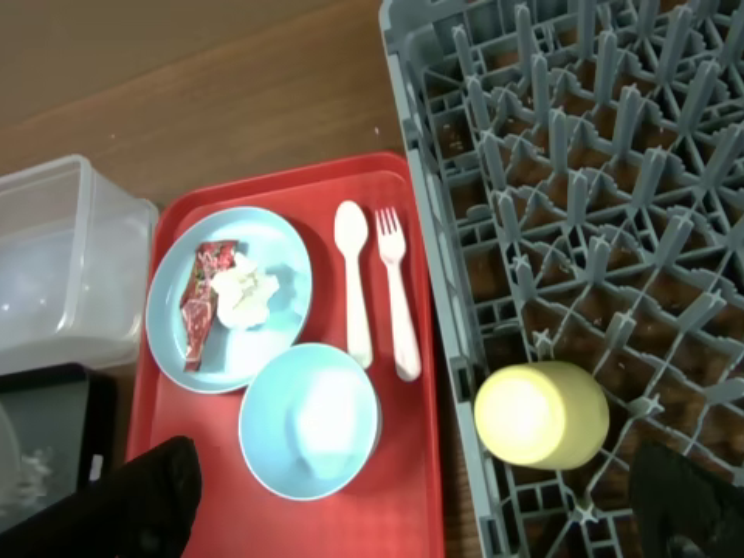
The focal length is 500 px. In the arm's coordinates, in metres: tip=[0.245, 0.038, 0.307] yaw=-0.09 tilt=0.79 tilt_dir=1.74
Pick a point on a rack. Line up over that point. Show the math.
Rack: pixel (667, 202)
Spot straight below the gripper: (508, 452)
Error right in the image: about 0.128 m
Error up in the image: about 0.187 m
Image right, in the arm's axes = (cos(yaw), sin(yaw)) = (cos(-0.09), sin(-0.09)) = (0.996, -0.090)
Image up, in the arm's axes = (-sin(yaw), cos(yaw)) = (0.090, 0.996)
Move = error right * image right + error up * image up = 0.128 * (0.996, -0.090) + 0.187 * (0.090, 0.996) = (0.144, 0.175) m
New position = tip + move = (0.245, 0.038) + (0.144, 0.175) = (0.389, 0.213) m
Distance to move = sqrt(0.144^2 + 0.175^2) = 0.227 m
Lined up before moving (within 0.02 m)? 0.227 >= 0.02, so no
